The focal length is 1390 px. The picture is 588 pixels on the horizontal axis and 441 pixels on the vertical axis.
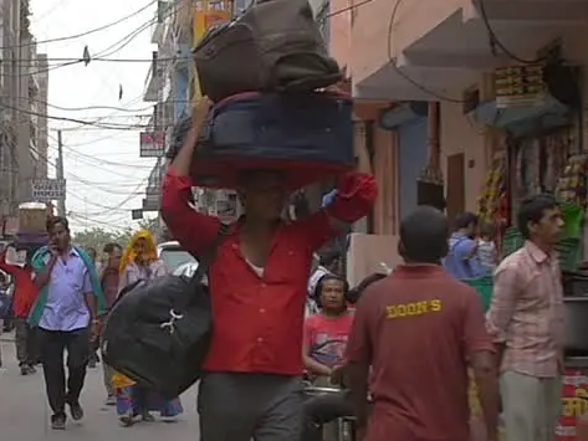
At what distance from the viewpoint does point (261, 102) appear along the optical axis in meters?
5.74

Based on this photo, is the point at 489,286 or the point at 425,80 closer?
the point at 489,286

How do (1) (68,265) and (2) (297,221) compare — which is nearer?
(2) (297,221)

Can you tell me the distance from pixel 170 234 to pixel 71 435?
687 centimetres

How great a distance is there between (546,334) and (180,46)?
179ft

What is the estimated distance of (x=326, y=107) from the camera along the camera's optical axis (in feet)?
19.3

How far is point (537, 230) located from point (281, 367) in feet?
6.60

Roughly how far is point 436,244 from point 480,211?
11.4 meters

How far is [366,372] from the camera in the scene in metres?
5.58

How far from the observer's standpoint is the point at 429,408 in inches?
212

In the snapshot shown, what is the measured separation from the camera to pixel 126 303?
20.2 feet

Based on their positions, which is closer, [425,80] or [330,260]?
[425,80]

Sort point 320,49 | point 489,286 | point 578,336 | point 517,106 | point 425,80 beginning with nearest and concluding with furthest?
point 320,49, point 578,336, point 489,286, point 517,106, point 425,80

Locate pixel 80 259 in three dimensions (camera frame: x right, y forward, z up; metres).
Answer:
(-2.02, 12.99, -0.36)

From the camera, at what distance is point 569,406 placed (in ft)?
31.9

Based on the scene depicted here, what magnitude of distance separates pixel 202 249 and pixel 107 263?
42.1 ft

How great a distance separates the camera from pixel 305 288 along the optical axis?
6.03 m

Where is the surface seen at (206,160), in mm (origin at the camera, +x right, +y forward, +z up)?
(-368, 5866, 252)

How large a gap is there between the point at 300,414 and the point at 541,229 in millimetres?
2036

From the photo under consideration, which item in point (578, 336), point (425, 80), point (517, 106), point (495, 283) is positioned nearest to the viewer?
point (495, 283)

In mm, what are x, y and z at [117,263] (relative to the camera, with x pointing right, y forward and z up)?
(-2308, 18042, -567)

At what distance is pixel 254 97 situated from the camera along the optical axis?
5741 mm

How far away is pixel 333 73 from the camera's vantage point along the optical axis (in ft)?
19.0
